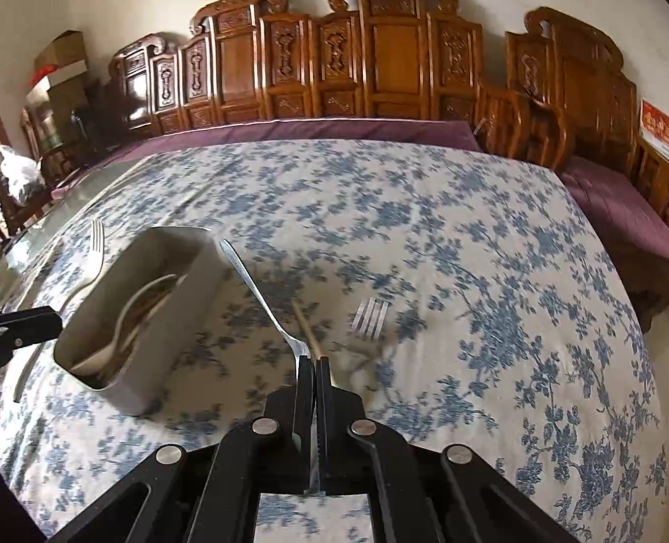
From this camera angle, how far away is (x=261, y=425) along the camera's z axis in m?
0.073

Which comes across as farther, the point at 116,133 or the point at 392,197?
the point at 116,133

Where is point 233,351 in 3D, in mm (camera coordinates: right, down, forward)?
(-93, 73, 264)

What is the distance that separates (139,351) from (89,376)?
9.2cm

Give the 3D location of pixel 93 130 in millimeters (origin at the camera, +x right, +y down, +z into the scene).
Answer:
(-1422, -895, 1264)

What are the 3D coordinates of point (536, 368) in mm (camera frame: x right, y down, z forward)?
(189, 85, 227)

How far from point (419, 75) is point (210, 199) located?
1.004m

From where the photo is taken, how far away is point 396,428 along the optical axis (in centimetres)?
20.4

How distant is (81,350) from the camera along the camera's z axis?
0.238 meters

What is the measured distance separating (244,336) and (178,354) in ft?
0.224

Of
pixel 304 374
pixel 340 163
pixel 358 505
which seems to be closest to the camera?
pixel 304 374

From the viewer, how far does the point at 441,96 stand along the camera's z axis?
1.019m

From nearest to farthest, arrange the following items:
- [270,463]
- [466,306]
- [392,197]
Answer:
[270,463] < [466,306] < [392,197]

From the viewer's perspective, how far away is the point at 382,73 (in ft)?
3.390

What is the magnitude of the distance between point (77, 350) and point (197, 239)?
0.194 meters

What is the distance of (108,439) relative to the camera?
7.51 inches

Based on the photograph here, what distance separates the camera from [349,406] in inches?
3.55

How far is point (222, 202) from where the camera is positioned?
465mm

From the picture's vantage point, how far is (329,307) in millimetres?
295

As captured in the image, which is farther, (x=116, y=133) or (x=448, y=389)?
(x=116, y=133)

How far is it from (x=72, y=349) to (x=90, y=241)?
0.309 m

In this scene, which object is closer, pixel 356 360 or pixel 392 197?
pixel 356 360

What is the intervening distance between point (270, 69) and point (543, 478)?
1.498 meters
